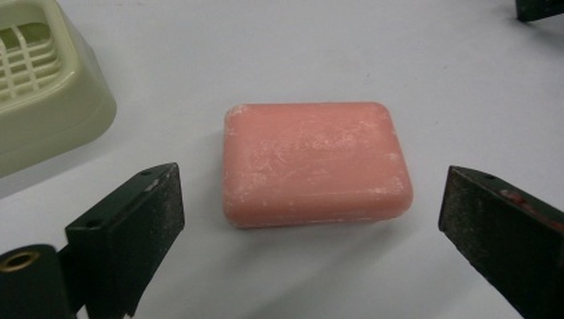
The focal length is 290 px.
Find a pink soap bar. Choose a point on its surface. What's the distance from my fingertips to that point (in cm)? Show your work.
Where the fingertips would meet: pixel (306, 178), depth: about 11.4 cm
Pink soap bar: pixel (315, 169), depth: about 11.5 cm
Ahead = object depth - fingertip depth = 11.5 - 11.4 = 0.1 cm
Right of the fingertips: about 0.4 cm
Down from the fingertips: about -0.4 cm
Total distance = sqrt(ahead^2 + right^2 + down^2) = sqrt(0.1^2 + 0.4^2 + (-0.4)^2) = 0.6 cm
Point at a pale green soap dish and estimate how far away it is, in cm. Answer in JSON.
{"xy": [57, 103], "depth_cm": 12.6}
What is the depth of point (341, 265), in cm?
12.6
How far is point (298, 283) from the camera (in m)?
0.12
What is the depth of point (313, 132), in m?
0.12
